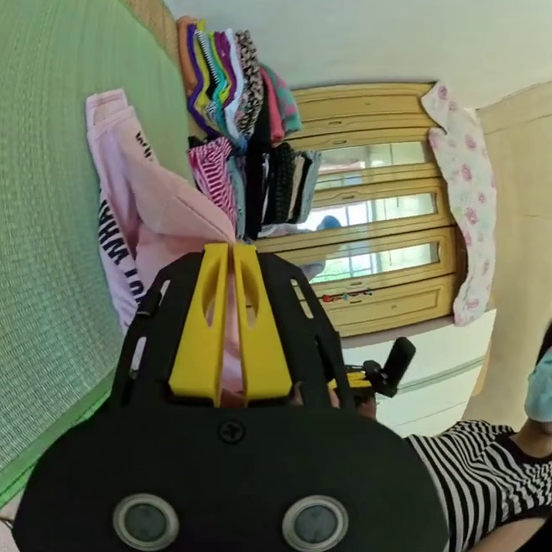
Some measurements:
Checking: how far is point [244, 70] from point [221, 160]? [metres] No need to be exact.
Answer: I'd say 0.40 m.
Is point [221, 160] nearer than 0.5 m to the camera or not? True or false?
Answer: false
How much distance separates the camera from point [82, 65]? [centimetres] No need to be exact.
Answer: It's roughly 20 cm from the lens.
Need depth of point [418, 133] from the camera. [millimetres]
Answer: It's about 1598 mm away.
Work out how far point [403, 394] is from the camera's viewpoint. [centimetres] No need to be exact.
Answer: That's 217 cm.
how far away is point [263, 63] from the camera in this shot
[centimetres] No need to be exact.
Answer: 116 cm.
